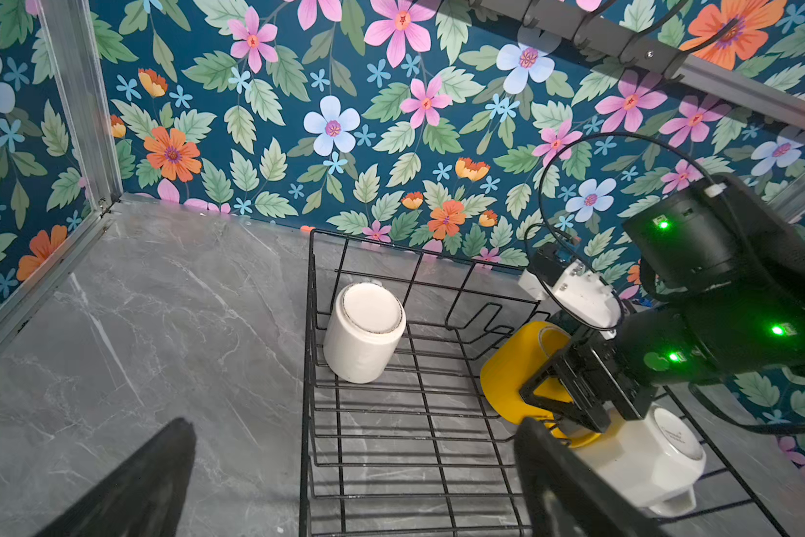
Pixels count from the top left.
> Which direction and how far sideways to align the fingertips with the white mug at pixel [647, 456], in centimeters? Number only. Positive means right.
27.4
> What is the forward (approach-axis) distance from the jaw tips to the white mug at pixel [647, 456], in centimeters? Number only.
12.9
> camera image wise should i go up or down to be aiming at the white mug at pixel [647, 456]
down
